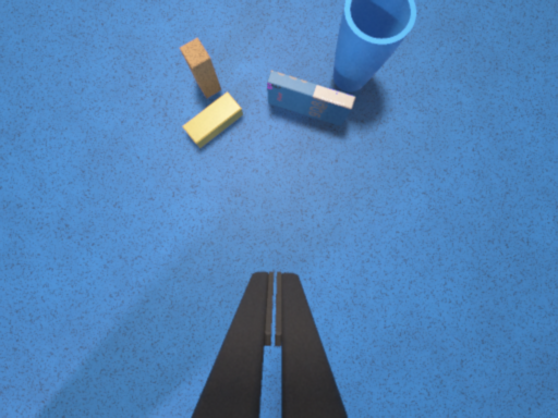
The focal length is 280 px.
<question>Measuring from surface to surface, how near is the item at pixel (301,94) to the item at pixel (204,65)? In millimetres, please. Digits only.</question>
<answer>57</answer>
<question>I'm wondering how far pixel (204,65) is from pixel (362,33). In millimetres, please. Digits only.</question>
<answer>151</answer>
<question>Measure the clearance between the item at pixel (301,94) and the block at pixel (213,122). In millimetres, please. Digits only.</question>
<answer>32</answer>
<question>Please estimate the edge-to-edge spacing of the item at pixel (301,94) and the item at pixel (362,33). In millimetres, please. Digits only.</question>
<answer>23</answer>
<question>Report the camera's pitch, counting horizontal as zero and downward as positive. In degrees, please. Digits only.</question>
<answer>84</answer>
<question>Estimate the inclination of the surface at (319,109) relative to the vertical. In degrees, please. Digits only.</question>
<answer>0</answer>
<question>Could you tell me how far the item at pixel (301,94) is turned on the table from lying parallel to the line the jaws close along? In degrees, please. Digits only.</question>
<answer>16</answer>
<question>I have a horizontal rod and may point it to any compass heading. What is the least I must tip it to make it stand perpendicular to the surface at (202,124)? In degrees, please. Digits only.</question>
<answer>90</answer>
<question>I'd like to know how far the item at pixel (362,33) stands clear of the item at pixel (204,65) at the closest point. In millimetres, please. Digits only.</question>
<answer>125</answer>
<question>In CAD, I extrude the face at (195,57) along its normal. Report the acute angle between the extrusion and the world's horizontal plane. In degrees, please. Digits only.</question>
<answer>89</answer>
